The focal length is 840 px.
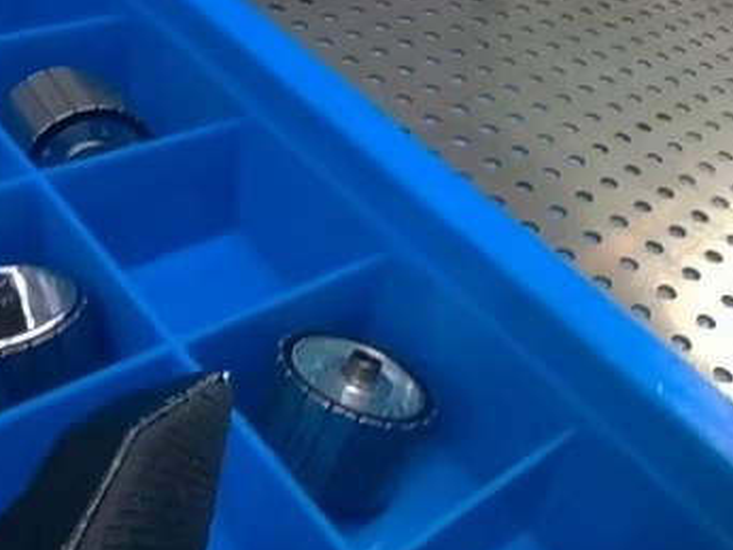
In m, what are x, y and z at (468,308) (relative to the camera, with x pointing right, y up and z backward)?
(0.020, -0.007, -0.163)

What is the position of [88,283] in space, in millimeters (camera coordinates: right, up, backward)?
(-57, -2, -175)

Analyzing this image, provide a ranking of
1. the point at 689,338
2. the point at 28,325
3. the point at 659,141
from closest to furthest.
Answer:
the point at 28,325, the point at 689,338, the point at 659,141

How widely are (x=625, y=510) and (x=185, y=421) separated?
0.295ft

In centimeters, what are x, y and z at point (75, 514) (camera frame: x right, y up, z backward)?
(-2.3, -1.9, -6.6)

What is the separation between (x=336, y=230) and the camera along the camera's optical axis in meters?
0.190

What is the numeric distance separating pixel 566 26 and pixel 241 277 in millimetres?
229

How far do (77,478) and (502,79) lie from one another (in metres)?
0.285

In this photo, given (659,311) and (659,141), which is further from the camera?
(659,141)

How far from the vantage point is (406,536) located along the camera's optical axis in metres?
0.166

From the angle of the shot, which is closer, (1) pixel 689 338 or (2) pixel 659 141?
(1) pixel 689 338

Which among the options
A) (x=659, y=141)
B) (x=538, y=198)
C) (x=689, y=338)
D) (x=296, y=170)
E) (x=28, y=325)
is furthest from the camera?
(x=659, y=141)

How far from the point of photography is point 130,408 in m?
0.083

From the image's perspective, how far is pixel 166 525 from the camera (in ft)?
0.266

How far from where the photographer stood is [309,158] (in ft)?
0.627

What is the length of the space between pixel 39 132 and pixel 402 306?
0.096 m

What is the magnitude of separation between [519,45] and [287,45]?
17.4 centimetres

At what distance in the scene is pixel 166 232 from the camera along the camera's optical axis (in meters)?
0.212

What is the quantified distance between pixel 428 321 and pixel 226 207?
72 millimetres

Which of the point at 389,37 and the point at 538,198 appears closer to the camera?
the point at 538,198

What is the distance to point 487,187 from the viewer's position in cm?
27.5

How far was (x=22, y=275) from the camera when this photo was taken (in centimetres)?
17.3

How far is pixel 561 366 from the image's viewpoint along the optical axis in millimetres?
150
